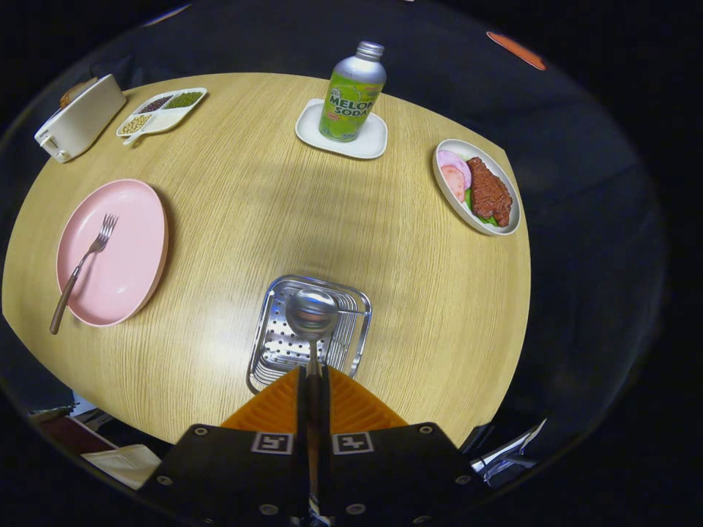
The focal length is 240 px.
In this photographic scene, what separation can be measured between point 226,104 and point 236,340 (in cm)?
42.7

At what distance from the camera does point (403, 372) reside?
26.4 centimetres

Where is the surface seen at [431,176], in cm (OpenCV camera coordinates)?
(13.1, -15.7, 34.2)

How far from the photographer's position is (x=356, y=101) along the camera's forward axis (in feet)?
0.727

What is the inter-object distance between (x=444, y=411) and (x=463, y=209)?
1.092ft

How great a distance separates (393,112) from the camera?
0.365 meters

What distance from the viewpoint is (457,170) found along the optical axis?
33.3 centimetres

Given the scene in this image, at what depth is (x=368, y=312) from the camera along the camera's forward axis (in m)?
0.267

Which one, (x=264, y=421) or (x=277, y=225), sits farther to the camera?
(x=277, y=225)

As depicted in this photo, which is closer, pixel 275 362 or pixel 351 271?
pixel 275 362

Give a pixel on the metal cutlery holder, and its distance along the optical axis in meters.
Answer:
[352, 344], 0.253 meters

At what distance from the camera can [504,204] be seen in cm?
33.7

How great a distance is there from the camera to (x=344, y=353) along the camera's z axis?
0.813 ft

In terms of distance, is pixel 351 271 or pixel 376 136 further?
pixel 376 136

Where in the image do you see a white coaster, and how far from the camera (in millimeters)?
(376, 143), 323 millimeters

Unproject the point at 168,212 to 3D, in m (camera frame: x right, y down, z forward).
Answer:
(-0.221, -0.077, 0.226)

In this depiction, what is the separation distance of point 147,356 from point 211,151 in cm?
31.9

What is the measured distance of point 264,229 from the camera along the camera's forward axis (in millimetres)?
257

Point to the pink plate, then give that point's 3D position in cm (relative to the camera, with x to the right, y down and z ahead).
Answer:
[134,271], at (-24.9, 0.7, 19.4)

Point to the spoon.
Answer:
(312,315)

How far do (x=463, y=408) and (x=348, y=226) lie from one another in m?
0.361

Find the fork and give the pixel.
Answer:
(70,287)

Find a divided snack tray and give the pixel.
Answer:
[161,111]
